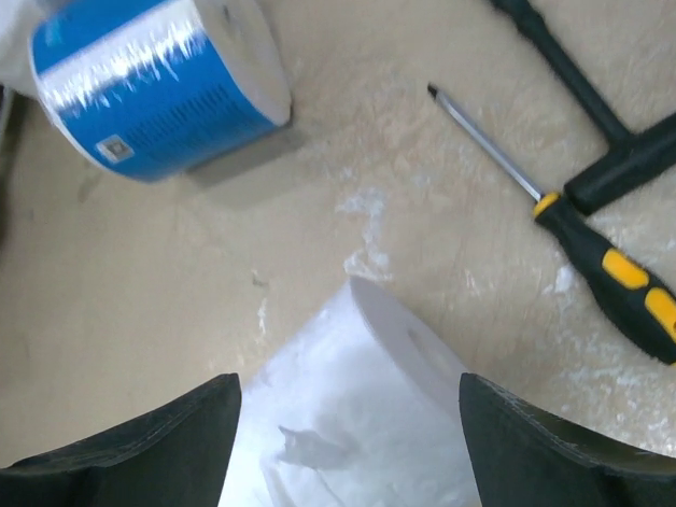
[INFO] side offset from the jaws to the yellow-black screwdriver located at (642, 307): Right: 5.4 in
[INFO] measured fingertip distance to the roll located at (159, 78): 7.1 in
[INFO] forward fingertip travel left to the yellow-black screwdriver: 2.4 in
